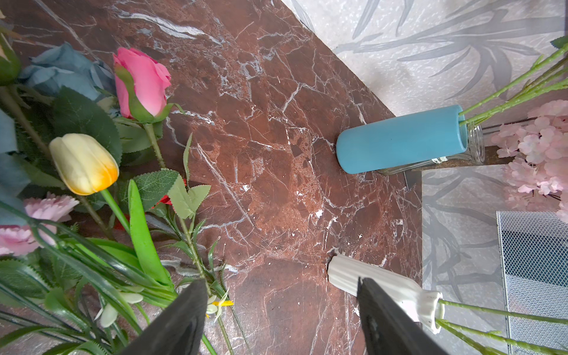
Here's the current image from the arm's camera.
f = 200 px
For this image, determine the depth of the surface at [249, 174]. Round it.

Roughly 13 in

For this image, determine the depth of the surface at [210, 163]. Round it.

Roughly 11 in

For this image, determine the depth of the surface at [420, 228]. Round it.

Roughly 29 in

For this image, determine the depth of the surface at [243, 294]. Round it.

Roughly 12 in

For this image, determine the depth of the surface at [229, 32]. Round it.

Roughly 13 in

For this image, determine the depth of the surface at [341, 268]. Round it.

Roughly 15 in

